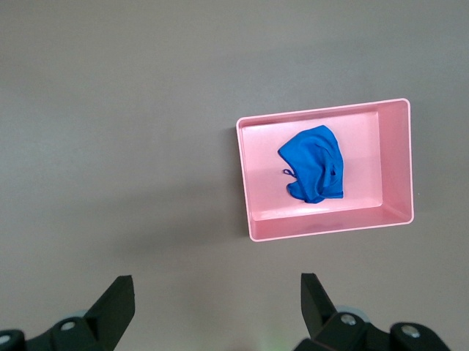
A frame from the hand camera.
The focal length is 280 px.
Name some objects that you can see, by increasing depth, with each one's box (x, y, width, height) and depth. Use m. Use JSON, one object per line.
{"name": "blue drawstring pouch", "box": [278, 126, 66, 77], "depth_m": 0.604}
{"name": "pink plastic bin", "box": [237, 99, 176, 142], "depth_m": 0.616}

